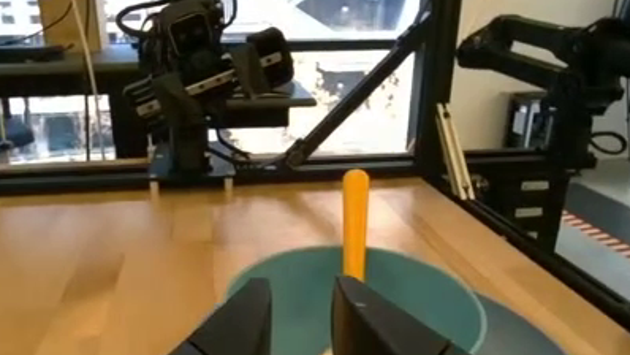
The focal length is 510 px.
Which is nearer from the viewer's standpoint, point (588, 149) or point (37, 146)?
point (588, 149)

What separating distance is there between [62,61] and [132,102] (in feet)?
2.007

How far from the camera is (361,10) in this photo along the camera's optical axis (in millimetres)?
3221

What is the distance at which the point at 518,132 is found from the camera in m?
3.588

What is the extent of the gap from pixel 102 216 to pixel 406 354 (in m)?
0.626

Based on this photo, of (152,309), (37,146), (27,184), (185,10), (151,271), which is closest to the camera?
(152,309)

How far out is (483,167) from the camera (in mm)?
841

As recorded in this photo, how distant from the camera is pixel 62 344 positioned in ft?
1.230

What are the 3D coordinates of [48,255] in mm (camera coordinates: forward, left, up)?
(515, 285, -83)

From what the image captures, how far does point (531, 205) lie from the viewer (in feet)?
2.894

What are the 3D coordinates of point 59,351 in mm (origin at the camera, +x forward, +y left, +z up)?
(366, 197, -133)

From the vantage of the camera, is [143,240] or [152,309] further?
[143,240]

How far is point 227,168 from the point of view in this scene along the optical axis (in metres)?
0.761

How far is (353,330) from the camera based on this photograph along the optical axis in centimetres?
8.5

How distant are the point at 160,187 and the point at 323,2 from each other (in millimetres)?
2649

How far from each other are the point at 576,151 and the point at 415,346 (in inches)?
34.55

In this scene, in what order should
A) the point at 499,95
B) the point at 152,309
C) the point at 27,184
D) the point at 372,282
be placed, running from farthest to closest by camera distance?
the point at 499,95 → the point at 27,184 → the point at 152,309 → the point at 372,282

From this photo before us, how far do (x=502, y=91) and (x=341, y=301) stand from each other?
3.688 metres

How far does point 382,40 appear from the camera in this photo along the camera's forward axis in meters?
3.307

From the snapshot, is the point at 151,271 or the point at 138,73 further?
the point at 138,73

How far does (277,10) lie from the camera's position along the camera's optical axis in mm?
3094

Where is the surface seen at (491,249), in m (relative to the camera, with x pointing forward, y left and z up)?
(0.592, -0.195, -0.081)

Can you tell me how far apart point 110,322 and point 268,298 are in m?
0.368
